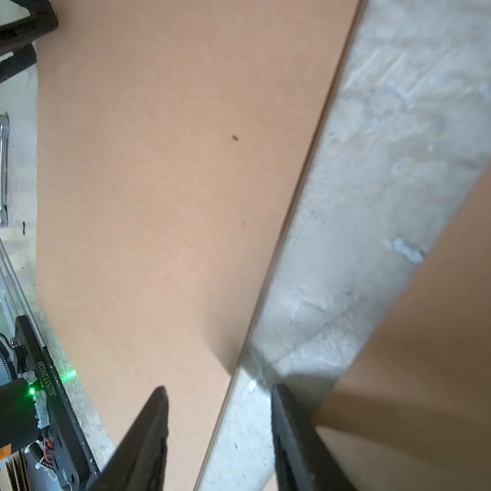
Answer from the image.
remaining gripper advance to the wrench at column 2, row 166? About 10.7 in.
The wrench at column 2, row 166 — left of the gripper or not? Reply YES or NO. YES.
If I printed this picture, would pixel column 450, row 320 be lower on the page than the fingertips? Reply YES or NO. NO.
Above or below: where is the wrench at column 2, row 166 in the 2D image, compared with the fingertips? Above.
